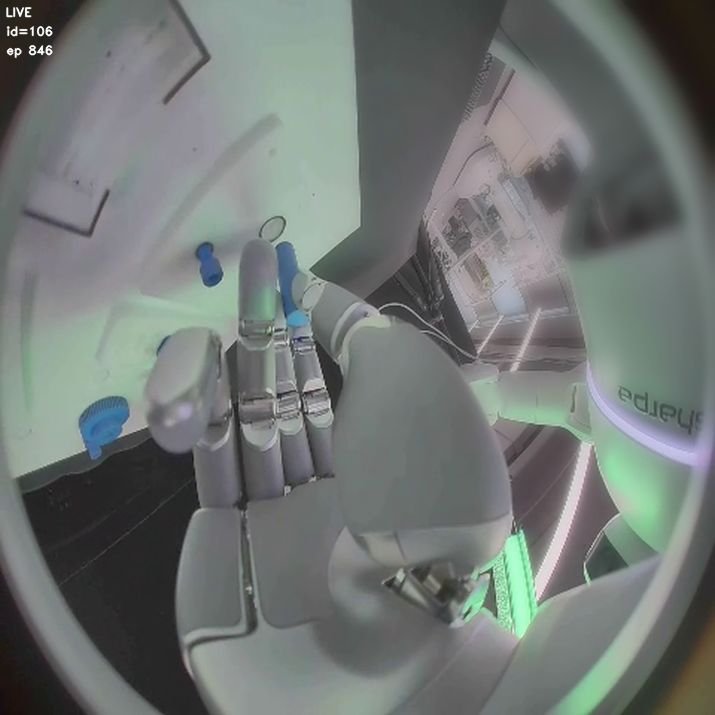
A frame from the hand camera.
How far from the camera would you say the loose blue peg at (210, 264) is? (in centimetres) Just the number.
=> 10
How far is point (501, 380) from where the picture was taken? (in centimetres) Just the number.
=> 35
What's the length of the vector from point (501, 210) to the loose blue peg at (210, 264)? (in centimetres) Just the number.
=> 332
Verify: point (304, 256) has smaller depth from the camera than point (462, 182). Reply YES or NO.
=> YES.
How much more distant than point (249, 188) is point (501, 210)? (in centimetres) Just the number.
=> 194
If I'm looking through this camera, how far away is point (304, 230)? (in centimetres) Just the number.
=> 17
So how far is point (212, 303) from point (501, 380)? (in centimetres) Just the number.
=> 49
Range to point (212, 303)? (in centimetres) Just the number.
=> 15
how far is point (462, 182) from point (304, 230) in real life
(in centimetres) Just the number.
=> 278
